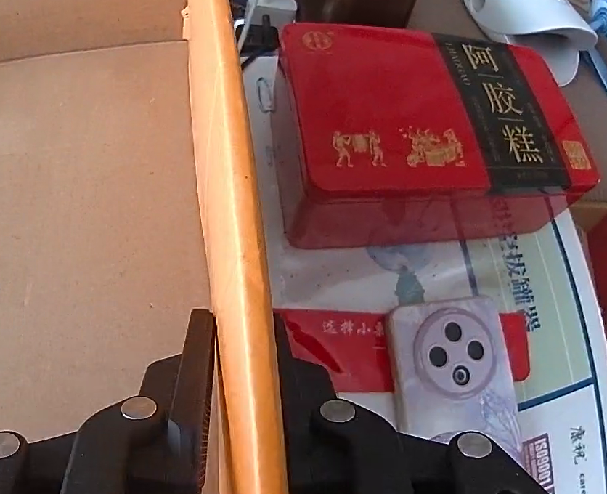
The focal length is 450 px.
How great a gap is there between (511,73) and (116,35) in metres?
0.246

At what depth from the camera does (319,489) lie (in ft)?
0.220

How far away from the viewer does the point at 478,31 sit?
1.783ft

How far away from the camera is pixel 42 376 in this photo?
13.6cm

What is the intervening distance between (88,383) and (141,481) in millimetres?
87

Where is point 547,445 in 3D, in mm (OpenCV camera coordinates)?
(164, 132, 243)

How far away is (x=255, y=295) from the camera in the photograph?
69 millimetres

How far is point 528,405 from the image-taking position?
0.252 metres

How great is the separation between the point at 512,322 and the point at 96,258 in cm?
25.3

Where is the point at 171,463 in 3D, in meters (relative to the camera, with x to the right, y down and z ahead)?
(-0.022, 0.038, 0.070)

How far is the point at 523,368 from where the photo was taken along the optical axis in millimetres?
262

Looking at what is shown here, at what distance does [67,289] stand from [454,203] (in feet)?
0.635

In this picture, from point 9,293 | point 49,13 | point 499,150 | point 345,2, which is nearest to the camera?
point 9,293

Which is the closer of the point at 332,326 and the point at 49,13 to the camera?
the point at 49,13

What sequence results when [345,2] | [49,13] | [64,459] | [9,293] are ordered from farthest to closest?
[345,2], [49,13], [9,293], [64,459]

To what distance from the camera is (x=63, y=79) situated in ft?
0.611

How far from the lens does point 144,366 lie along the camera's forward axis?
0.146 meters

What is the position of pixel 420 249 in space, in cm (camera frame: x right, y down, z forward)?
(7.6, 0.2, 28.4)

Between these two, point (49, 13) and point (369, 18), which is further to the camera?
point (369, 18)

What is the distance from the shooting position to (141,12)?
0.185 meters

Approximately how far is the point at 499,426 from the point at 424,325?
80 millimetres

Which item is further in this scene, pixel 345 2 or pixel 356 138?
pixel 345 2

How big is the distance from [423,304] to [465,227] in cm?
5.6
